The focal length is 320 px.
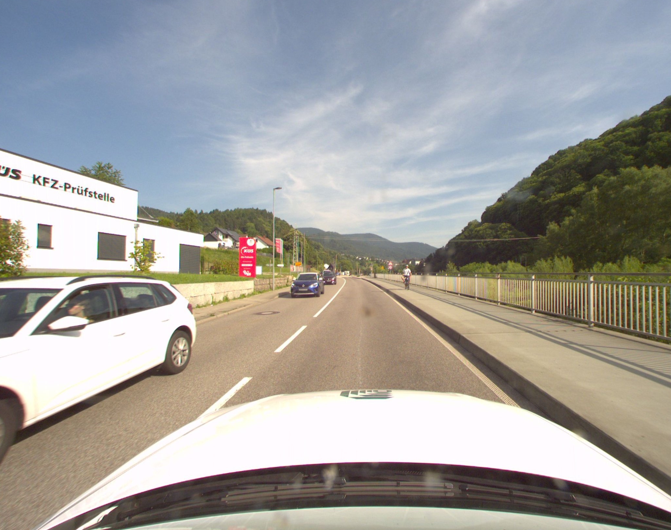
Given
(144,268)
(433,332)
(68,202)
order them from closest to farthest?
1. (433,332)
2. (144,268)
3. (68,202)

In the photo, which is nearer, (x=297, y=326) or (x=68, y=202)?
(x=297, y=326)

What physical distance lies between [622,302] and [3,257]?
49.2 feet

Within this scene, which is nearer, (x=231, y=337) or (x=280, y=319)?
(x=231, y=337)

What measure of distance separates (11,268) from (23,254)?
45cm

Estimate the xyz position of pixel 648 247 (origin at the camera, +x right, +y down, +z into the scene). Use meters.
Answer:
(65.10, -3.54, 60.37)

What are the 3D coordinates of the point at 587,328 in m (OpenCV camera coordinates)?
(5.42, 1.34, 6.33)

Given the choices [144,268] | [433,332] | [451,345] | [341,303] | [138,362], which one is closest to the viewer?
[138,362]

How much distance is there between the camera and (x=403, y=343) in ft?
21.4

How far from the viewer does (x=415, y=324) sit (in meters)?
8.91

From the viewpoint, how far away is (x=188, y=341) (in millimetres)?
5440

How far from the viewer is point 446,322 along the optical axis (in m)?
7.76

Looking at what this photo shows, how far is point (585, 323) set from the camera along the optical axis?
789 centimetres

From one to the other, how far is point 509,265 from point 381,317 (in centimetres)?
6694

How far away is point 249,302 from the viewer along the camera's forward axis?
55.4 ft

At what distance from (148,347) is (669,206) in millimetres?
87158

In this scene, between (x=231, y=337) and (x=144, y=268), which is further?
(x=144, y=268)

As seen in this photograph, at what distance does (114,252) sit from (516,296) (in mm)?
20773

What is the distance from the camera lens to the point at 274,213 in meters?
26.0

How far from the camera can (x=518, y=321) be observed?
7.54 meters

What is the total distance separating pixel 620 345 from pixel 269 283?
75.5 ft

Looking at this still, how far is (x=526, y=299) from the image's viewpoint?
9.30 m

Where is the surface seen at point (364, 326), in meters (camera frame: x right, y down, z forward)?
(0.81, 1.67, 8.62)
